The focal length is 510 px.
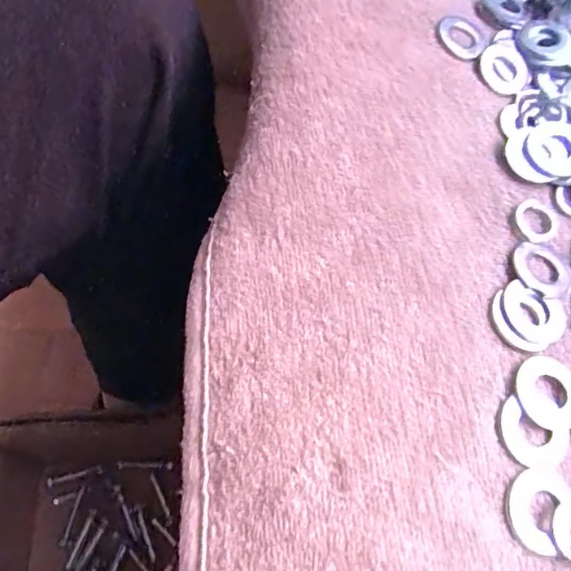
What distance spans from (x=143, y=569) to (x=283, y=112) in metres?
0.492

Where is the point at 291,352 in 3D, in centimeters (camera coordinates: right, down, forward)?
(0.1, 1.6, 12.1)

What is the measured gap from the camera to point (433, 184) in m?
0.136

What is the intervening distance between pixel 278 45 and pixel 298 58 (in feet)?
0.036

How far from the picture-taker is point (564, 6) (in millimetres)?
168

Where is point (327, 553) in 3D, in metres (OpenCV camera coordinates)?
(0.008, 0.054, 0.102)

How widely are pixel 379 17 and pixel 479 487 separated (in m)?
0.133

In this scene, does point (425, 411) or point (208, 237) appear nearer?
point (425, 411)

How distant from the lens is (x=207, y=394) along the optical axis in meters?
0.126

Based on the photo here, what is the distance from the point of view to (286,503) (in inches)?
4.26

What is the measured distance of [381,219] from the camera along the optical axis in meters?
0.131

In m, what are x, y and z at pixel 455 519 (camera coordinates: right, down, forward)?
(0.035, 0.048, 0.104)

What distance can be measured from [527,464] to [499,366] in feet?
0.071

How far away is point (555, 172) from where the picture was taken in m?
0.140

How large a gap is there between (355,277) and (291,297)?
17mm

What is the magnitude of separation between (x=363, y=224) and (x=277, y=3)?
8.6 cm

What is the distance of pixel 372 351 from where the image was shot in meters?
0.118

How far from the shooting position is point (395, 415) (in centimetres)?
11.2

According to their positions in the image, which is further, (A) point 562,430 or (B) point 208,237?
(B) point 208,237

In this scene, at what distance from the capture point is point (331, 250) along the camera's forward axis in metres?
0.130

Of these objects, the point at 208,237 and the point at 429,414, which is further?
the point at 208,237
